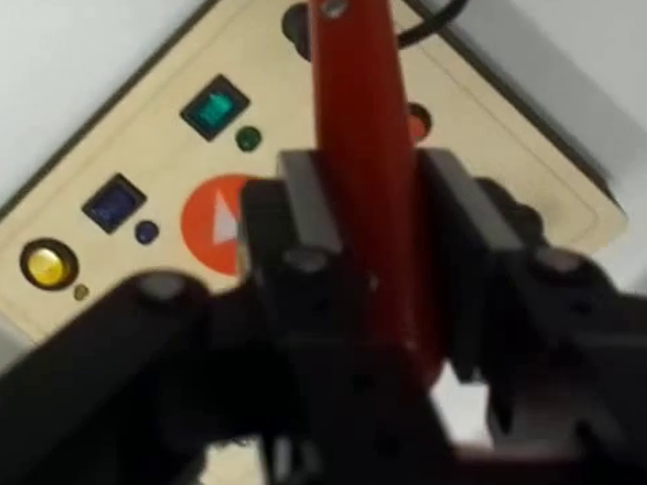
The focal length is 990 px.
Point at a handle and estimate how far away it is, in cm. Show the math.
Location: (370, 169)
Edge pixels: (320, 159), (413, 144)
Apparent span = √((413 − 320)² + (159 − 144)²) = 94 px
Physical span ≈ 1.5 cm
Depth = focal length × physical span / apparent span = 990 × 1.5 / 94 = 15.8 cm
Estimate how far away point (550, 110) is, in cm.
35.4
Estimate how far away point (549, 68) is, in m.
0.348
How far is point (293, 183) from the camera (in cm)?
15.8
